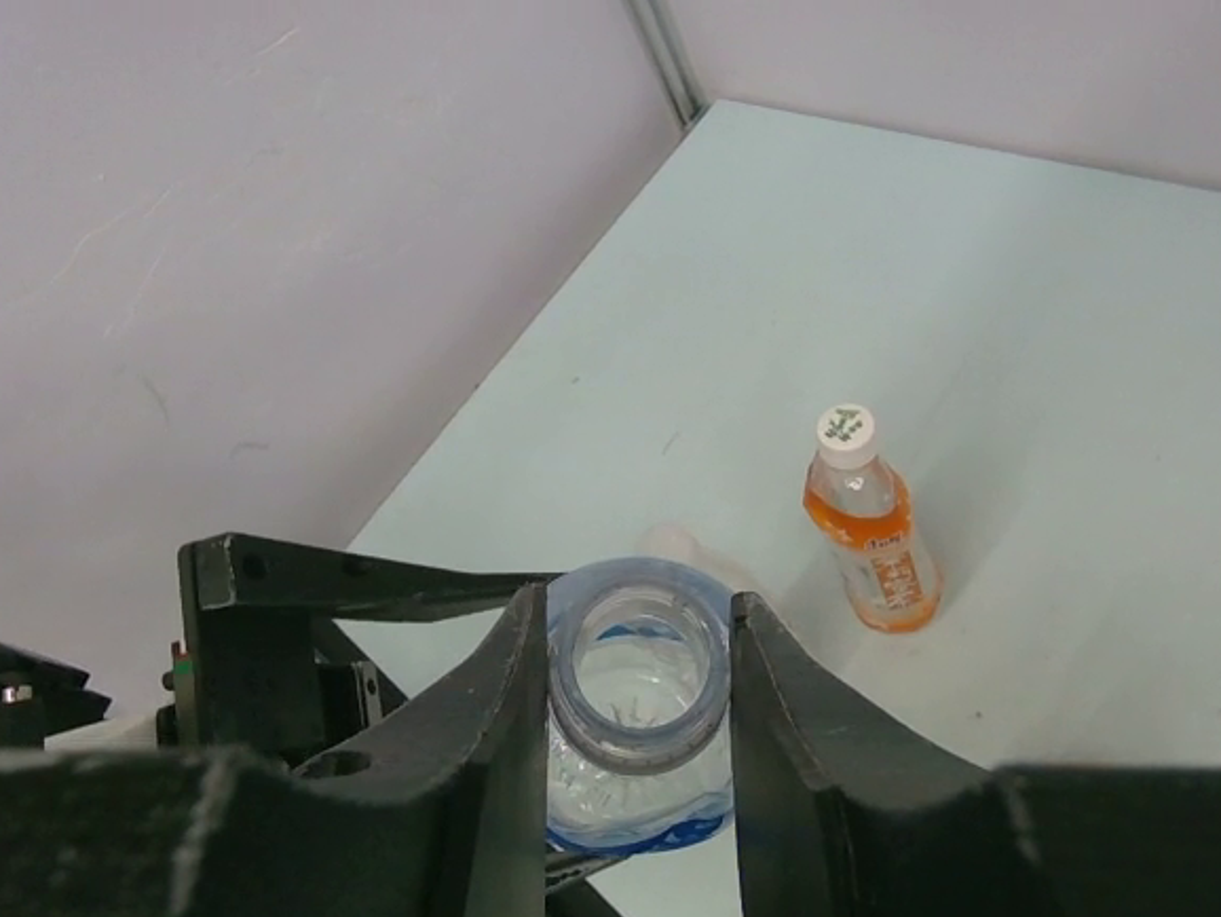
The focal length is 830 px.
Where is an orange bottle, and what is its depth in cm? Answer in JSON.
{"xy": [858, 499], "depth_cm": 43.1}
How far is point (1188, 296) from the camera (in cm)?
60.5
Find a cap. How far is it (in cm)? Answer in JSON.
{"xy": [848, 446], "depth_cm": 40.5}
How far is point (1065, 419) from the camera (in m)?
0.60
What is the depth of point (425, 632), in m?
0.74
